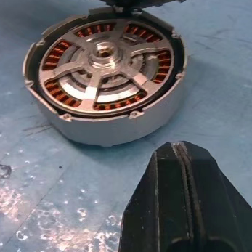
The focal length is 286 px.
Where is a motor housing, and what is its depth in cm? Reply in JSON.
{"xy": [102, 130], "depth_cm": 14.9}
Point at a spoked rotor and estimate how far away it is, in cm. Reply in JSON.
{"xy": [104, 67], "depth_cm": 16.9}
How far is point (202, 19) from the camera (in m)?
0.239
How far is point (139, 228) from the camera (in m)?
0.063
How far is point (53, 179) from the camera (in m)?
0.162
